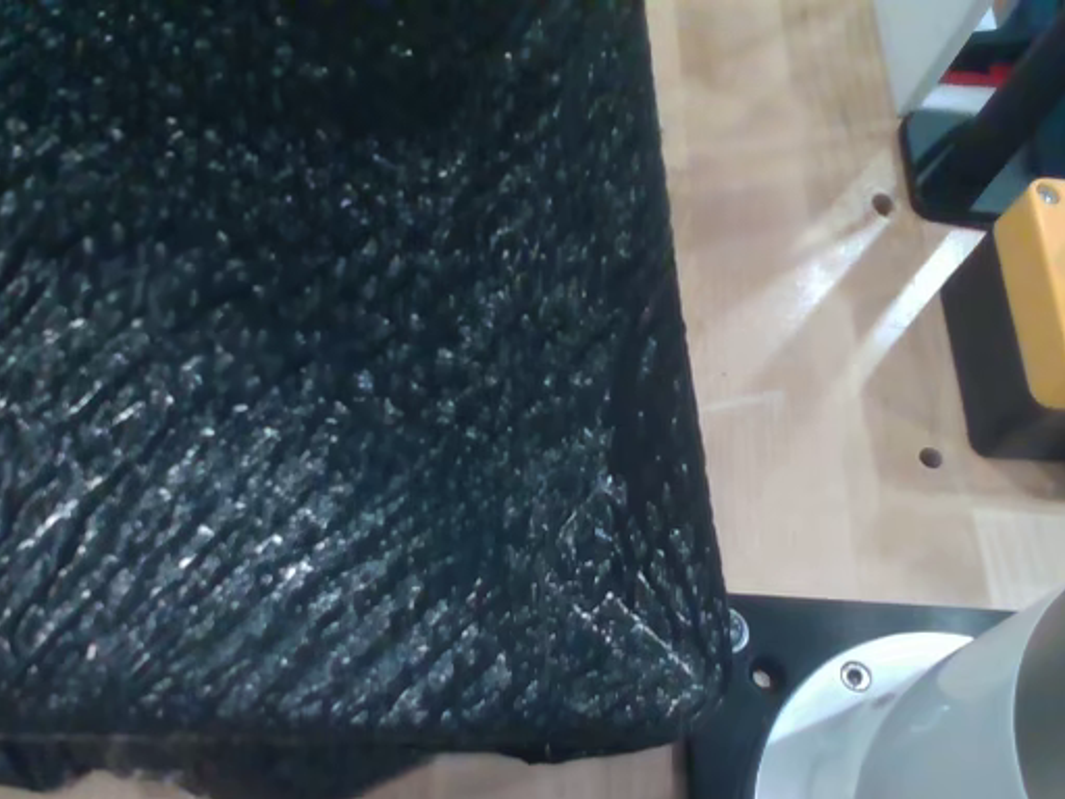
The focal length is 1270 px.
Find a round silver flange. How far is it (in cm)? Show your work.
Position in the image: (824, 729)
Endpoints: (786, 700), (865, 754)
Apparent span = sqrt((865 - 786)^2 + (754 - 700)^2) = 96 px
Real span ≈ 2.5 cm
Distance from the camera = focal length * real span / apparent span = 1270 * 2.5 / 96 = 33.1 cm
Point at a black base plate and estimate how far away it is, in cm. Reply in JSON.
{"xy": [795, 633], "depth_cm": 38.0}
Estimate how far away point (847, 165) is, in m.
0.46
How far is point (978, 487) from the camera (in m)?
0.41
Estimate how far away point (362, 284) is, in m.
0.31
